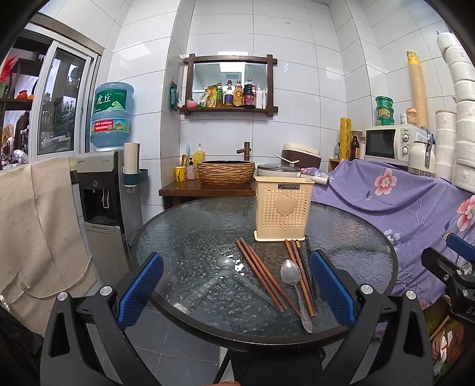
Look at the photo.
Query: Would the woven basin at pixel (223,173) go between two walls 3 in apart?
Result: No.
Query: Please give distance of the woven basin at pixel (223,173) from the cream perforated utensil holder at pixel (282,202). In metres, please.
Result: ~0.666 m
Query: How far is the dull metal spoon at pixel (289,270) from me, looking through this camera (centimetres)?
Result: Looks like 30.5 cm.
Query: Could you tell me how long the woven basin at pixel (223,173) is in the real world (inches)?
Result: It comes to about 13.9 in.
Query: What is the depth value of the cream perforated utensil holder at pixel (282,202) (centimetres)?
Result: 42.2 cm, roughly.
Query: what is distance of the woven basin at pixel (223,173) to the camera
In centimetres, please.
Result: The woven basin at pixel (223,173) sits about 104.2 cm away.
